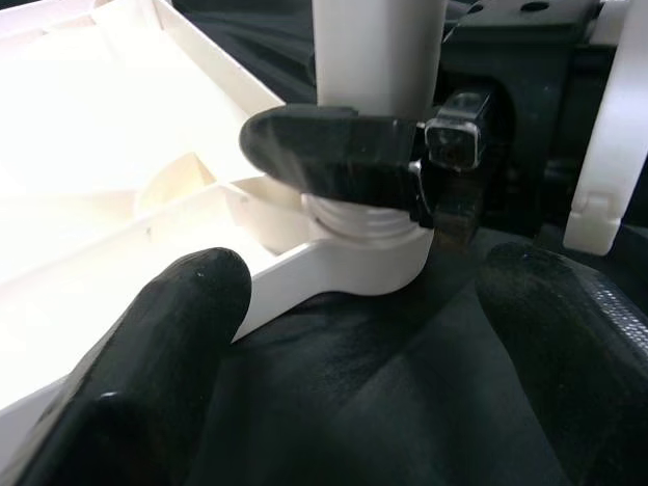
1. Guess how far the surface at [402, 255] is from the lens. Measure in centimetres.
13.9
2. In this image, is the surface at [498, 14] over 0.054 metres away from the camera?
Yes
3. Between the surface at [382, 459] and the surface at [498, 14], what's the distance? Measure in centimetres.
12.2
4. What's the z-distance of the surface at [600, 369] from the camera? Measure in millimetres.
61
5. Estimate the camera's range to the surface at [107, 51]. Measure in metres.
0.280
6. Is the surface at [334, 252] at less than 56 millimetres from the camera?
No
